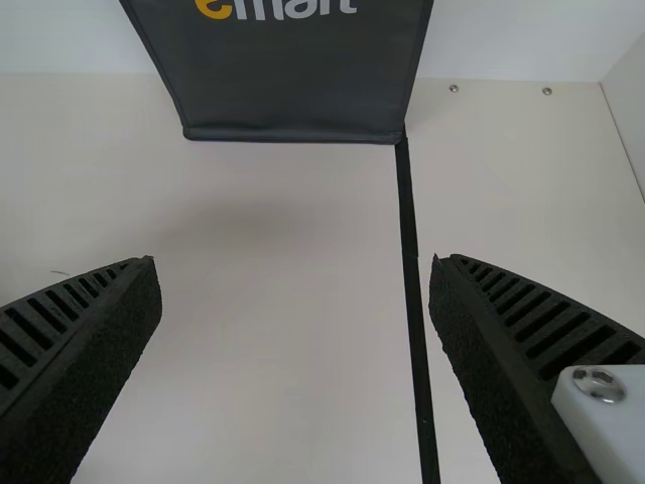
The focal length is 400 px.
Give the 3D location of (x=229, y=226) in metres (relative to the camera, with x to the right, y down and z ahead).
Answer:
(-0.115, -0.018, 0.483)

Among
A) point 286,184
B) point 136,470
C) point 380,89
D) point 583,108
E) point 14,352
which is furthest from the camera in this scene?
point 583,108

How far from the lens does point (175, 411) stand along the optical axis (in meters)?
0.395

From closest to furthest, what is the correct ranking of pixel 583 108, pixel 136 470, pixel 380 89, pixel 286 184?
pixel 136 470, pixel 380 89, pixel 286 184, pixel 583 108

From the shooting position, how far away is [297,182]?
511mm

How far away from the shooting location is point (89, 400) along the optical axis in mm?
78

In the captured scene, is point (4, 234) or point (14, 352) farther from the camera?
point (4, 234)

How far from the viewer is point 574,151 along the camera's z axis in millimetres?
539

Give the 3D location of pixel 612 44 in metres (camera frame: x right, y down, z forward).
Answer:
(0.395, -0.269, 0.536)

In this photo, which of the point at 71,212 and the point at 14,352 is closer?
the point at 14,352

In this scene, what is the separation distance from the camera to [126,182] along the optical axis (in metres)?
0.508

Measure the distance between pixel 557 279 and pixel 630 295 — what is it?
0.083 meters

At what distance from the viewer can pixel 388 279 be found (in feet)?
1.500

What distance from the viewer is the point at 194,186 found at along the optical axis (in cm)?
50.7

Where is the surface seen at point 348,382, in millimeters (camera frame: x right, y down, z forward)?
(26, 146, 409)

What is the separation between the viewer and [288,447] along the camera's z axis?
383 mm

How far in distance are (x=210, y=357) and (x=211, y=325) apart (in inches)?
1.36

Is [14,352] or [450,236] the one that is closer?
[14,352]

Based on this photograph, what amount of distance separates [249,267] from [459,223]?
261 mm

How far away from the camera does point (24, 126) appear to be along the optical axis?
544 millimetres

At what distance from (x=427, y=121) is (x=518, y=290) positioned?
1.676 ft

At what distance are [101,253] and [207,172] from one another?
0.160 m

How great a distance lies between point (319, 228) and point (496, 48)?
35.7 centimetres
